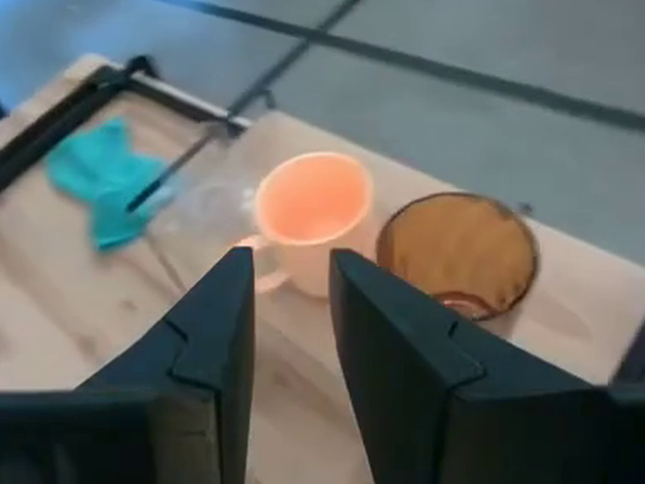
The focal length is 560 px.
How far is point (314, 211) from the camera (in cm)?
43.3
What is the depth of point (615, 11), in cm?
203.9
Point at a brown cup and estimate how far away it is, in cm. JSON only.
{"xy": [457, 255], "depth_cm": 34.3}
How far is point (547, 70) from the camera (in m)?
1.933
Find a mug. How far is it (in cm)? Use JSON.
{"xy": [309, 204], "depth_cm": 43.3}
